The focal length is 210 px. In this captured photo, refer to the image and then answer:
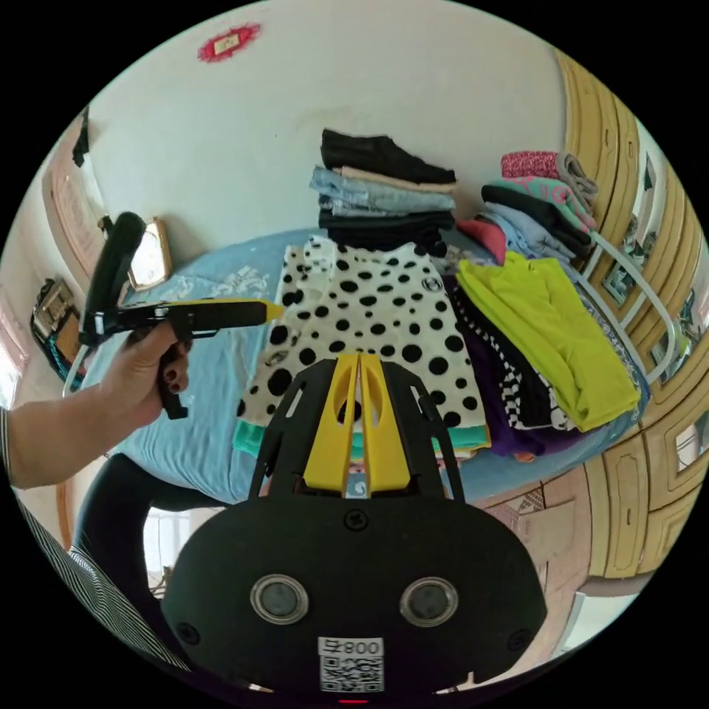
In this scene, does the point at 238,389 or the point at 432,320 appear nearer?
the point at 432,320

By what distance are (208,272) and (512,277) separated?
1.178 m

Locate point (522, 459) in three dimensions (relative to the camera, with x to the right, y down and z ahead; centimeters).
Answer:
(28.5, 17.3, 26.3)

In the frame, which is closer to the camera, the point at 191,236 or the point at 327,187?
the point at 327,187

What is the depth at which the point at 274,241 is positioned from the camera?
86.6 cm

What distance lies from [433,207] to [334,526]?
0.681 meters

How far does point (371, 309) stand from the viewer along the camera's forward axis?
0.344m

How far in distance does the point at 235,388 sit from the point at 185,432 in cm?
17.0

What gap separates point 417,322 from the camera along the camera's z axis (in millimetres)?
323

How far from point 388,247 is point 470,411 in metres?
0.540

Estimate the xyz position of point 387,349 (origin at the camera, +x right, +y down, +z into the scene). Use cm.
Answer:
(4.3, -1.5, 30.2)

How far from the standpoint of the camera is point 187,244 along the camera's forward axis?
88.3 cm

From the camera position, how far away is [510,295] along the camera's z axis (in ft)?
1.067

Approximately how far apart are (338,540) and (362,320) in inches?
12.33

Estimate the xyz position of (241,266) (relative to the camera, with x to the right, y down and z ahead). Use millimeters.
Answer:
(-513, -411, 776)

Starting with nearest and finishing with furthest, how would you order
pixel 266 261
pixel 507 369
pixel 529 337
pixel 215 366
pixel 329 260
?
pixel 529 337
pixel 507 369
pixel 329 260
pixel 215 366
pixel 266 261

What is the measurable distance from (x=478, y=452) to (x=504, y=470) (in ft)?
0.256

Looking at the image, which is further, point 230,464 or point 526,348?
point 230,464

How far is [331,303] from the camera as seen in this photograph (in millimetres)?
349

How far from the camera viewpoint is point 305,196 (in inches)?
31.48

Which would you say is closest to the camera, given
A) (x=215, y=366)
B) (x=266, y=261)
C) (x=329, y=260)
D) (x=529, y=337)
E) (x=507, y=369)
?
(x=529, y=337)

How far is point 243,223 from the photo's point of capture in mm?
865

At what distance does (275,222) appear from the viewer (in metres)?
0.891
